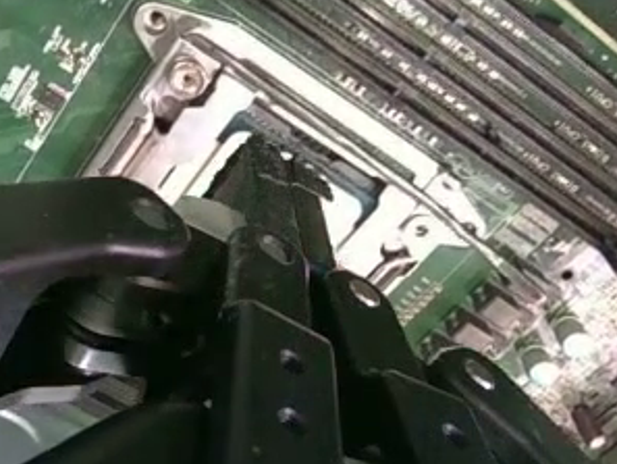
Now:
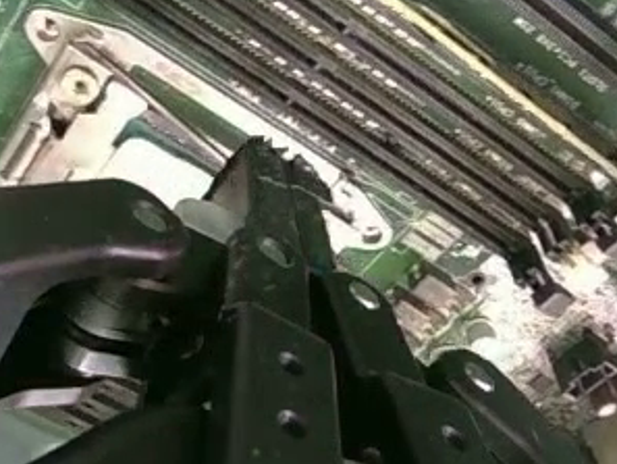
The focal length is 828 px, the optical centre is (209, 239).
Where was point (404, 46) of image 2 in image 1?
[510, 37]
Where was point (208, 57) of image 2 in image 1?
[318, 49]
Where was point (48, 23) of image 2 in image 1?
[155, 17]
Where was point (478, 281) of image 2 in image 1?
[568, 277]
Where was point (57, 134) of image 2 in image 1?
[160, 130]
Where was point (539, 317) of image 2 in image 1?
out of view
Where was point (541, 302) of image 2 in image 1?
out of view
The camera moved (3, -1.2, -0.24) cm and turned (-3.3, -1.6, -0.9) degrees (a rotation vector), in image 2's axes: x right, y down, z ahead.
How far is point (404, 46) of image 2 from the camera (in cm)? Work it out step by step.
Same point in image 1: (510, 37)
Lens distortion: small
Without the rotation = (510, 37) rotated by (3.3, 1.6, 0.9) degrees = (545, -12)
Parallax in x = 545 − 404 = 141 px
Pixels from centre = 545 − 209 = 336 px
Depth = (focal length × move right − pixels from centre × move ahead) / parallax = (828 × 3 − 336 × (-0.24)) / 141 = (2484 − (-80.64)) / 141 = 2564.64 / 141 = 18.2 cm
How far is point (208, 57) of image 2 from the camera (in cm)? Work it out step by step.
Same point in image 1: (318, 49)
Lens distortion: small
Without the rotation = (318, 49) rotated by (3.3, 1.6, 0.9) degrees = (347, -1)
Parallax in x = 347 − 208 = 139 px
Pixels from centre = 347 − 209 = 138 px
Depth = (focal length × move right − pixels from centre × move ahead) / parallax = (828 × 3 − 138 × (-0.24)) / 139 = (2484 − (-33.12)) / 139 = 2517.12 / 139 = 18.1 cm
